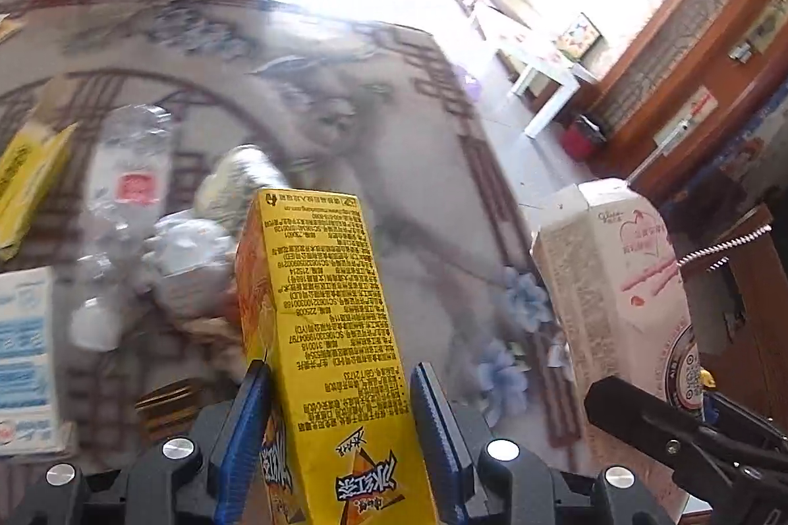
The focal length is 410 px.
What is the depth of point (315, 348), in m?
0.113
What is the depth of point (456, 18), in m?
2.717
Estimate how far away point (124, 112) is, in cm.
24.6
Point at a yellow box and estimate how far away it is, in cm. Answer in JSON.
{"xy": [342, 468], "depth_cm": 10.1}
